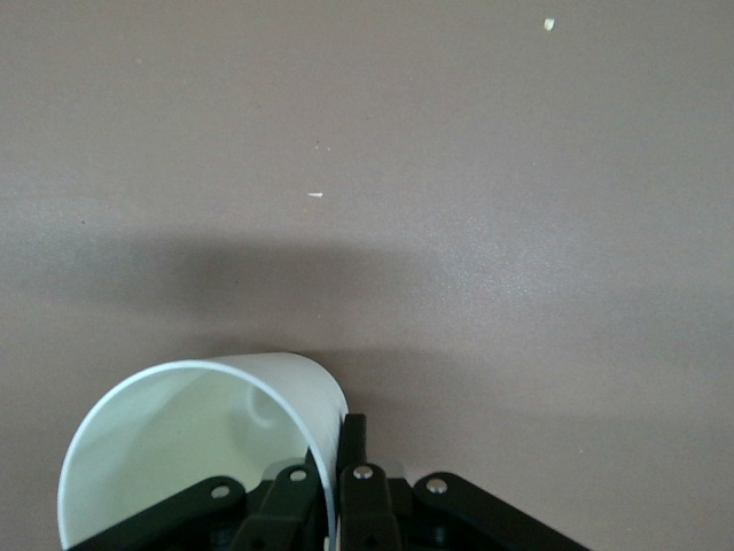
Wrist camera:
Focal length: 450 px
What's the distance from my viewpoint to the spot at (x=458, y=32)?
About 7.6 inches
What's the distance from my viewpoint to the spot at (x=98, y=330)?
About 7.6 inches
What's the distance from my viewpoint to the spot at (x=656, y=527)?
About 7.7 inches
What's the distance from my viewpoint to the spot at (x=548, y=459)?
About 7.7 inches
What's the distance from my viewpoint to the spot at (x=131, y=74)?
About 7.6 inches
